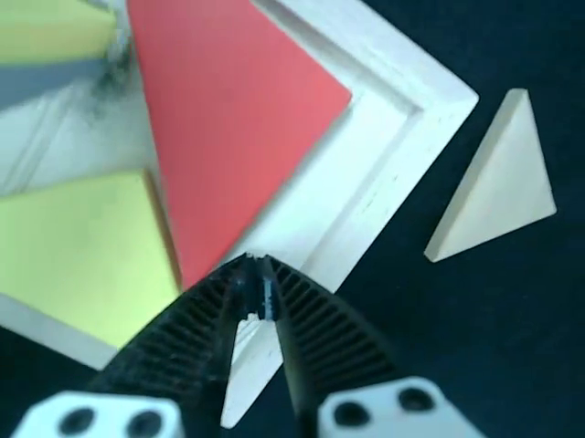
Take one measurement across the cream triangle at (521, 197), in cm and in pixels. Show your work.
Real size ≈ 2.6 cm
Edge pixels: (467, 169), (552, 214)
Size in pixels = √((552 - 467)² + (214 - 169)²) = 96 px
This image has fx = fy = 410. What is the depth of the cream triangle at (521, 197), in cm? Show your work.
Distance = focal length · real size / size in pixels = 410 · 2.6 / 96 = 11.1 cm
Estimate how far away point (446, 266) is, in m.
0.126
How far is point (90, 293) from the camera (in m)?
0.121
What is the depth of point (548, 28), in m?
0.106
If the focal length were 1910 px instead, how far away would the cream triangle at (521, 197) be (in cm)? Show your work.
Distance = focal length · real size / size in pixels = 1910 · 2.6 / 96 = 51.7 cm
